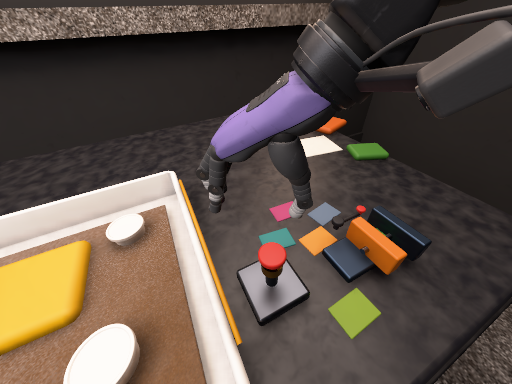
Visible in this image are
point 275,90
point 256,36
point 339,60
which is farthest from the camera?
point 256,36

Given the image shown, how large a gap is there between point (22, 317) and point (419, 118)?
252.4cm

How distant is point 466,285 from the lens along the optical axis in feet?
1.425

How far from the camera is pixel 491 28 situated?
6.6 cm

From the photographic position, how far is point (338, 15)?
118mm

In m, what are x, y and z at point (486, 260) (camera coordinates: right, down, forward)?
(0.543, 0.161, 0.476)

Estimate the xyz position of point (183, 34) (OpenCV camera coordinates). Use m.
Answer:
(-0.410, -0.891, 1.144)

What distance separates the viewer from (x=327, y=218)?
0.589 meters

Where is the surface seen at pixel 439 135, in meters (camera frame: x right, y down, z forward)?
(1.552, -0.478, 1.710)

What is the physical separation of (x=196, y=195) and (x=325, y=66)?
2.077 feet

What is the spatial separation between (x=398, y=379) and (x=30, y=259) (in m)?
0.775

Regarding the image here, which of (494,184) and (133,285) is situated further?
(494,184)

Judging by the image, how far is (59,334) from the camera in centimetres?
37.0

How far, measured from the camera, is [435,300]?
1.358ft

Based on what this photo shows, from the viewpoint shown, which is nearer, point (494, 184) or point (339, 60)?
point (339, 60)

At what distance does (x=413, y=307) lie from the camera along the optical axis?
1.330ft

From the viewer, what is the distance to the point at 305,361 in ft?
1.141

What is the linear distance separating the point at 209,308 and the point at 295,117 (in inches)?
16.25

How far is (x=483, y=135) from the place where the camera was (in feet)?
4.842

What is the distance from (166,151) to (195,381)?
2.856ft

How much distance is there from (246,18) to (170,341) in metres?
1.477

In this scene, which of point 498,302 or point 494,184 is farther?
point 494,184

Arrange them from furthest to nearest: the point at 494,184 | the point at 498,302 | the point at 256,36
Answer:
the point at 494,184 → the point at 256,36 → the point at 498,302
